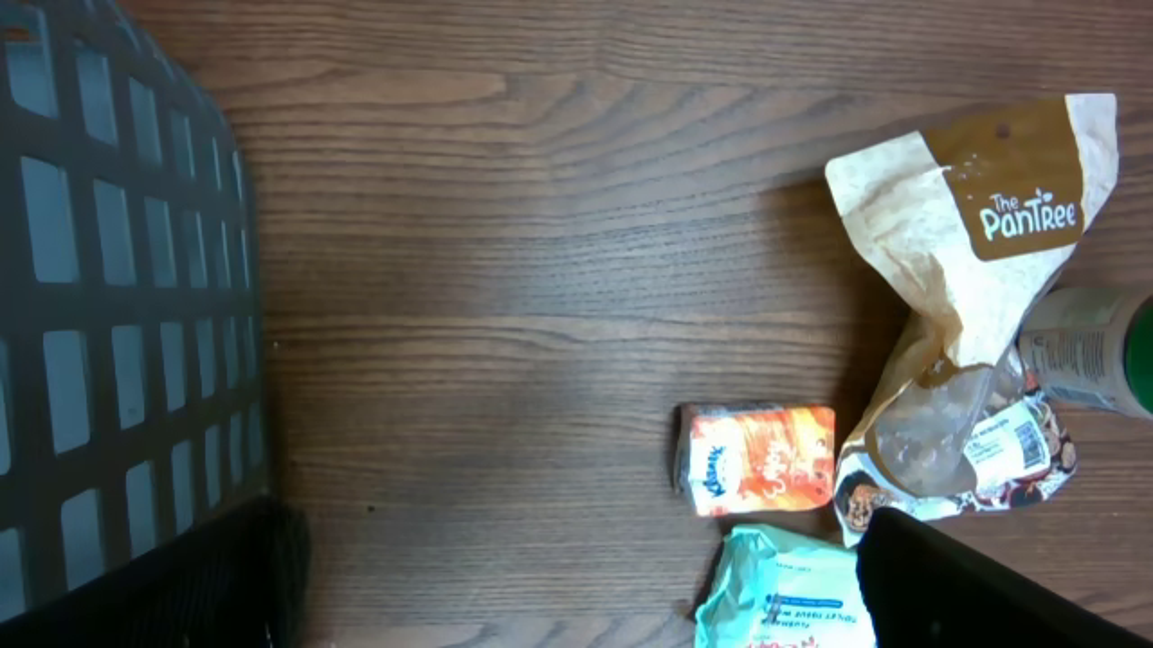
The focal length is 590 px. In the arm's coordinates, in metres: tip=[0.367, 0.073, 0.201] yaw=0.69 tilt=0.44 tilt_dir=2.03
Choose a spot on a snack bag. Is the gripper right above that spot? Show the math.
Snack bag: at (753, 449)
Spot straight below the gripper: (532, 380)
Error right in the picture ≈ 0.109 m
Error up in the picture ≈ -0.031 m
Picture right, in the arm's axes = (cos(yaw), sin(yaw)) = (cos(0.69), sin(0.69)) = (0.771, 0.637)
Picture up, in the arm's axes = (-sin(yaw), cos(yaw)) = (-0.637, 0.771)
Move = error right · picture right + error up · picture up = 0.109 · (0.771, 0.637) + (-0.031) · (-0.637, 0.771) = (0.104, 0.046) m
Target = tip + move = (0.367, 0.073) + (0.104, 0.046) = (0.471, 0.119) m
Length of the move = √(0.104² + 0.046²) = 0.114 m
Lined up (within 0.02 m)? 0.114 ≥ 0.02, so no
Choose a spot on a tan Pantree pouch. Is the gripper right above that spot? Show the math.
Tan Pantree pouch: at (970, 198)
Spot straight below the gripper: (532, 380)
Error right in the picture ≈ 0.183 m
Error up in the picture ≈ 0.086 m
Picture right, in the arm's axes = (cos(yaw), sin(yaw)) = (cos(0.69), sin(0.69)) = (0.771, 0.637)
Picture up, in the arm's axes = (-sin(yaw), cos(yaw)) = (-0.637, 0.771)
Move = error right · picture right + error up · picture up = 0.183 · (0.771, 0.637) + 0.086 · (-0.637, 0.771) = (0.086, 0.183) m
Target = tip + move = (0.367, 0.073) + (0.086, 0.183) = (0.453, 0.256) m
Length of the move = √(0.086² + 0.183²) = 0.202 m
Lined up (within 0.02 m)? 0.202 ≥ 0.02, so no
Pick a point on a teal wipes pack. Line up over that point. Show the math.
Teal wipes pack: at (782, 603)
Spot straight below the gripper: (532, 380)
Error right in the picture ≈ 0.126 m
Error up in the picture ≈ -0.111 m
Picture right, in the arm's axes = (cos(yaw), sin(yaw)) = (cos(0.69), sin(0.69)) = (0.771, 0.637)
Picture up, in the arm's axes = (-sin(yaw), cos(yaw)) = (-0.637, 0.771)
Move = error right · picture right + error up · picture up = 0.126 · (0.771, 0.637) + (-0.111) · (-0.637, 0.771) = (0.168, -0.005) m
Target = tip + move = (0.367, 0.073) + (0.168, -0.005) = (0.535, 0.068) m
Length of the move = √(0.168² + (-0.005)²) = 0.168 m
Lined up before the move (within 0.02 m)? 0.168 ≥ 0.02, so no
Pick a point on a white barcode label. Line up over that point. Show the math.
White barcode label: at (1006, 449)
Spot straight below the gripper: (532, 380)
Error right in the picture ≈ 0.247 m
Error up in the picture ≈ -0.034 m
Picture right, in the arm's axes = (cos(yaw), sin(yaw)) = (cos(0.69), sin(0.69)) = (0.771, 0.637)
Picture up, in the arm's axes = (-sin(yaw), cos(yaw)) = (-0.637, 0.771)
Move = error right · picture right + error up · picture up = 0.247 · (0.771, 0.637) + (-0.034) · (-0.637, 0.771) = (0.212, 0.131) m
Target = tip + move = (0.367, 0.073) + (0.212, 0.131) = (0.579, 0.204) m
Length of the move = √(0.212² + 0.131²) = 0.249 m
Lined up before the move (within 0.02 m)? 0.249 ≥ 0.02, so no
